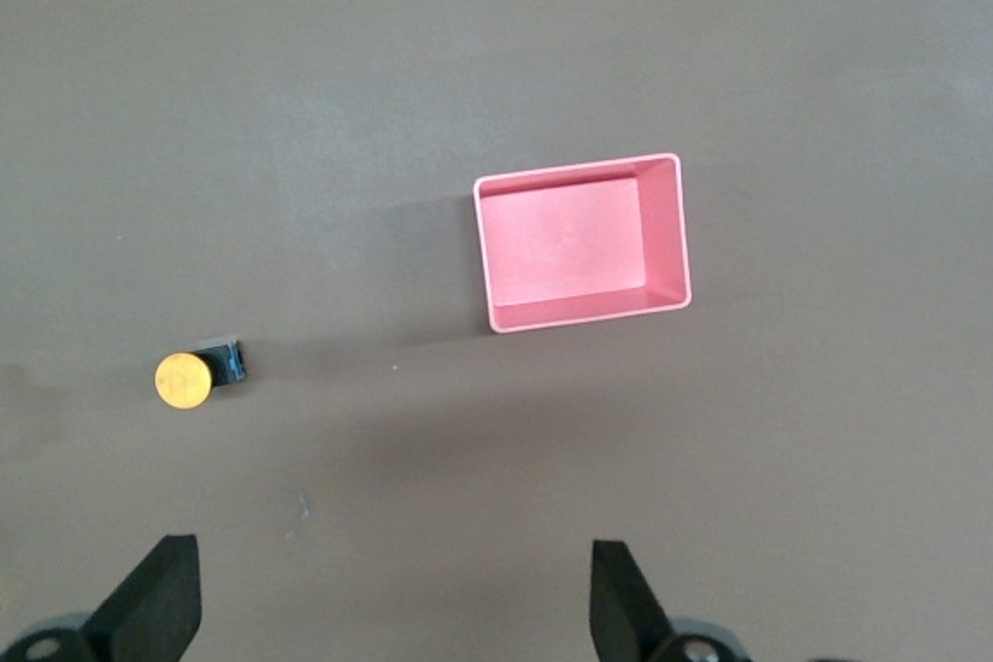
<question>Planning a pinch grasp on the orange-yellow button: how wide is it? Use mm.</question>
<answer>Maybe 38 millimeters.</answer>
